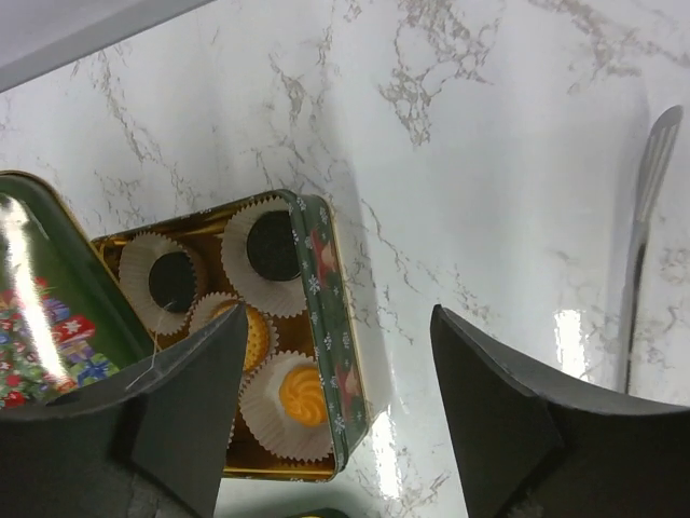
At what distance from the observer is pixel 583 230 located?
0.23 metres

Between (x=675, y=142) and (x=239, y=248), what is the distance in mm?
257

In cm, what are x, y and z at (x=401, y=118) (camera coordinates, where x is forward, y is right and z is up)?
(26.3, 3.7, 8.9)

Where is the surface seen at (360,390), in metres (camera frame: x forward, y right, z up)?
(0.279, 0.012, -0.086)

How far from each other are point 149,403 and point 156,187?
0.980 ft

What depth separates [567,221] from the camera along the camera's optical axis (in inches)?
9.13

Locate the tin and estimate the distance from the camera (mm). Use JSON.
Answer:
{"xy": [330, 324], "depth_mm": 250}

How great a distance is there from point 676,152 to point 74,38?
17.86 inches

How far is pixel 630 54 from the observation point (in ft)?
0.71

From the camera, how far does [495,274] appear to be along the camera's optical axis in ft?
0.81

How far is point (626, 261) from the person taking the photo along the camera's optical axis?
22.3cm

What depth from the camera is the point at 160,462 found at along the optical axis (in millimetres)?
81

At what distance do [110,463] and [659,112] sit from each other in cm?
27.0

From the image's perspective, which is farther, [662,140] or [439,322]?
[662,140]

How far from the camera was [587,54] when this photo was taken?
0.22 metres

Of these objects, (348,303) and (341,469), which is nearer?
(341,469)

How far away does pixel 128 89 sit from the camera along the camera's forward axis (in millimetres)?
344

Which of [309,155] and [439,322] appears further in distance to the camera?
[309,155]
